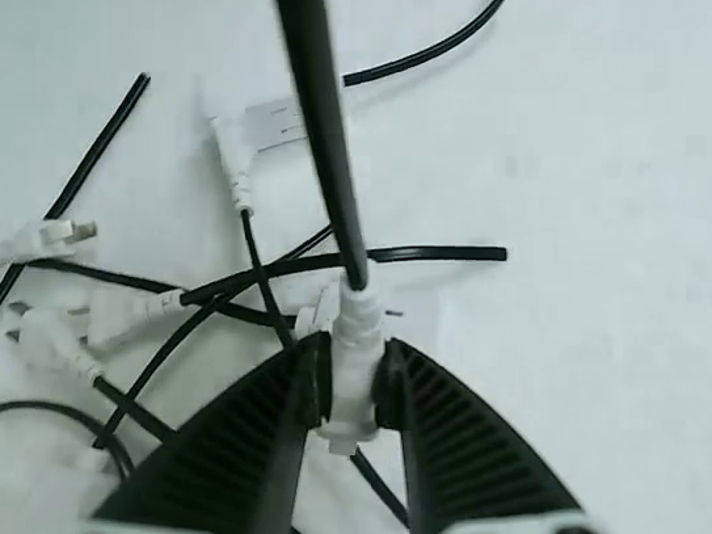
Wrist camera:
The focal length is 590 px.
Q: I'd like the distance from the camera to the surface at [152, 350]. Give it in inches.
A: The depth is 9.3 inches.
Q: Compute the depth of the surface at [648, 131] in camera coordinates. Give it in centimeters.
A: 22.2 centimeters, roughly.
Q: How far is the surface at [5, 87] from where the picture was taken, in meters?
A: The depth is 0.304 meters.
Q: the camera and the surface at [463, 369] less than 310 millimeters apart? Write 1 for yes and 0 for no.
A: 1
